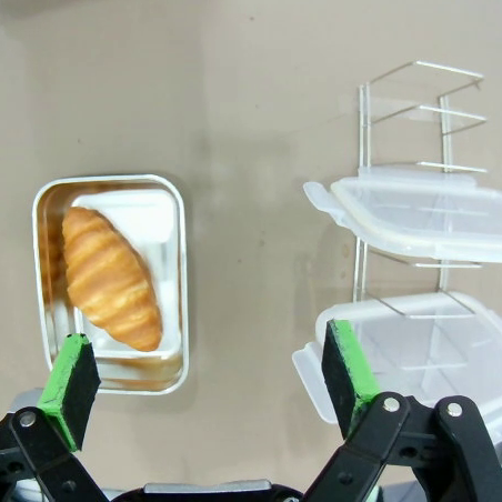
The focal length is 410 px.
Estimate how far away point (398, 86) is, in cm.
33.1
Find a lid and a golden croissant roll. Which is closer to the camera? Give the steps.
Lid: at (415, 213), depth ≈ 23.6 cm
Golden croissant roll: at (109, 282), depth ≈ 32.9 cm
Comparison: 23.6 < 32.9
Closer to the camera: lid
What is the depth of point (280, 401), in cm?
38.3
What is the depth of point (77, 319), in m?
0.377
